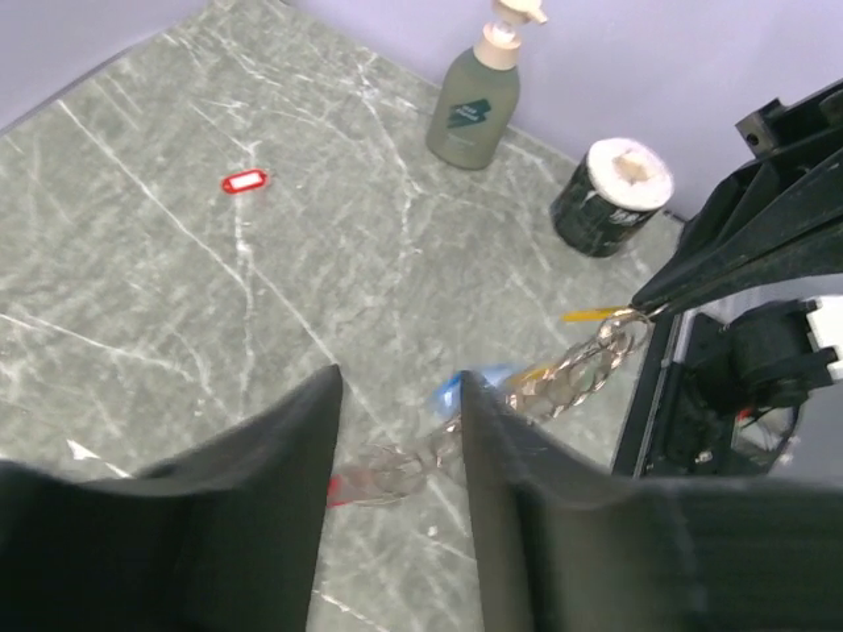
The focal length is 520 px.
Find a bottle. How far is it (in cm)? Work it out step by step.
Location: (481, 88)
Edges: (450, 66), (520, 91)
Apparent size = √((520 - 450)² + (91 - 66)²) = 74 px
Real size ≈ 8.1 cm
Distance = focal length × real size / apparent size = 520 × 8.1 / 74 = 56.9 cm
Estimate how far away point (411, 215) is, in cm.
59.6
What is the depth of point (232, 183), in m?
0.558
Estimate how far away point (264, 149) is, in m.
0.592
